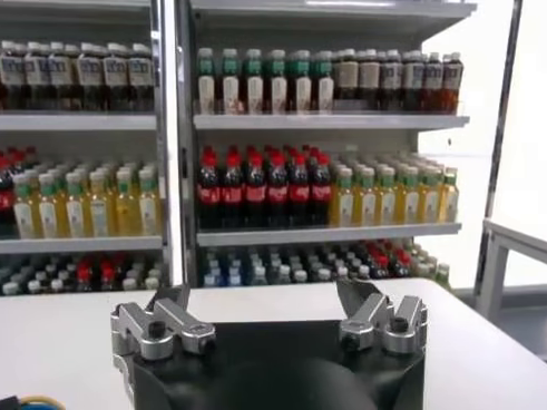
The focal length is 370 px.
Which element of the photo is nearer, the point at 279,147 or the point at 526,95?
the point at 279,147

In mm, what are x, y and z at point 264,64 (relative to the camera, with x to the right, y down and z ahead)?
(-29, -432, 1137)

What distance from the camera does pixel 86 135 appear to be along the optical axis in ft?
4.39

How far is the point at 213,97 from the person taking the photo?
1116 mm

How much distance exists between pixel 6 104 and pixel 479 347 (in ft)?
4.16

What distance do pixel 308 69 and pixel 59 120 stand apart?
744 mm

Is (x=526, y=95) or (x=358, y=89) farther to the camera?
(x=526, y=95)

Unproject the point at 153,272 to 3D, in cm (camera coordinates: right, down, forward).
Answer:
(-40.2, 22.4, 121.0)

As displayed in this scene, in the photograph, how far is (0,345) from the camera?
0.44 metres

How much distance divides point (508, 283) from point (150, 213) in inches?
83.16

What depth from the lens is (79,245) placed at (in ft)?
3.51

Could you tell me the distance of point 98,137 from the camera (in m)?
1.35

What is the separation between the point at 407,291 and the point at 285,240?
57.3 centimetres

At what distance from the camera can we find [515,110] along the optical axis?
1.88 meters

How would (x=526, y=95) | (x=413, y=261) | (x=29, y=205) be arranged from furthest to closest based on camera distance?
(x=526, y=95) → (x=413, y=261) → (x=29, y=205)

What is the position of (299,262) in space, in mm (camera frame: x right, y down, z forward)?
(91, 207, 1340)

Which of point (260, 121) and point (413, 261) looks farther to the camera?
point (413, 261)

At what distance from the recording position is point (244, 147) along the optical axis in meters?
1.44

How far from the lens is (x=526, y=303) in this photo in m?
2.21

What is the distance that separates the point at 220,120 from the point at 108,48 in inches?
15.09

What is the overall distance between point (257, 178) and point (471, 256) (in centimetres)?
132.2

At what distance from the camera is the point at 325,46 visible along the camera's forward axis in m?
1.42

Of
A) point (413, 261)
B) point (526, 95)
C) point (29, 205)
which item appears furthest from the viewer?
point (526, 95)
